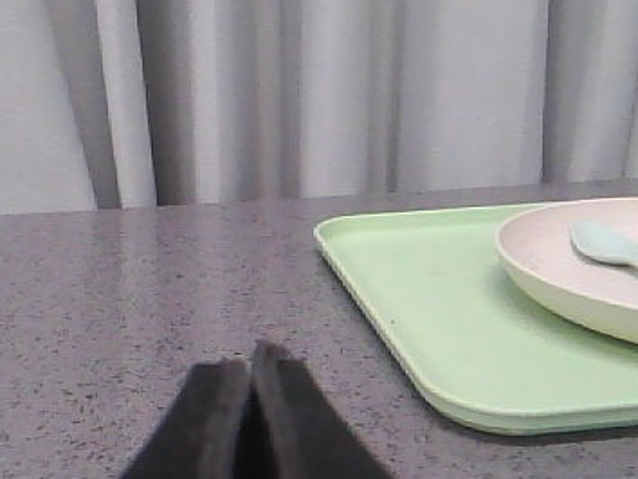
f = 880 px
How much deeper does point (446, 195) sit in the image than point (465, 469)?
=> 371 mm
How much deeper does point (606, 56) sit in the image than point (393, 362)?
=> 296 mm
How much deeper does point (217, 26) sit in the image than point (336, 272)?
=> 121 mm
